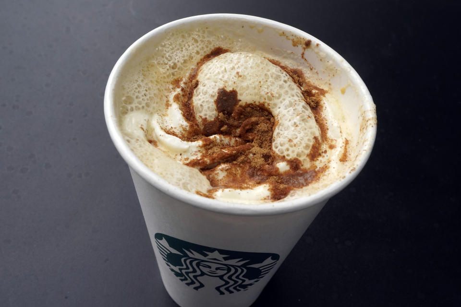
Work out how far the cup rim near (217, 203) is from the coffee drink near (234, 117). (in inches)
1.9 in.
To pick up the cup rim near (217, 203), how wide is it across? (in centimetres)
8.6 cm.
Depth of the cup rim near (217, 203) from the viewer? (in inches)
7.3 in.
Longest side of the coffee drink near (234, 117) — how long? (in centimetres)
8.9 cm.
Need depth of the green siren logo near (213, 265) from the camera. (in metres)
0.225 m.
